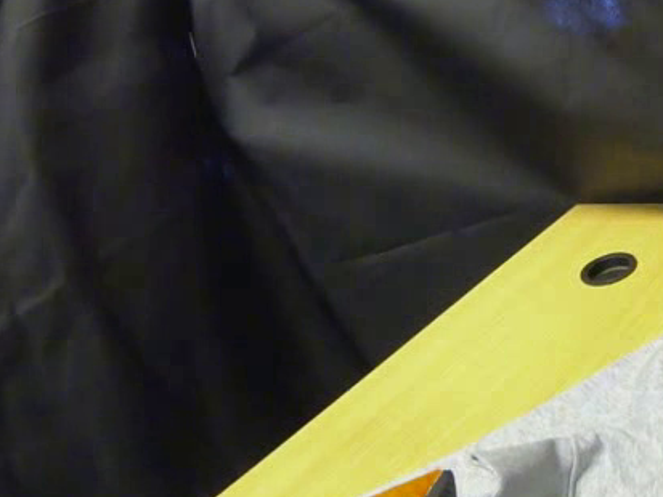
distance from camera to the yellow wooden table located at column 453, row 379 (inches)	15
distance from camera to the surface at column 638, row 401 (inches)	9
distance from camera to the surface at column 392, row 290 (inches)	26
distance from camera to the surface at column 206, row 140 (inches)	29
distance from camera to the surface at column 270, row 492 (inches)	15
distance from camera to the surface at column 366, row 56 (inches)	20
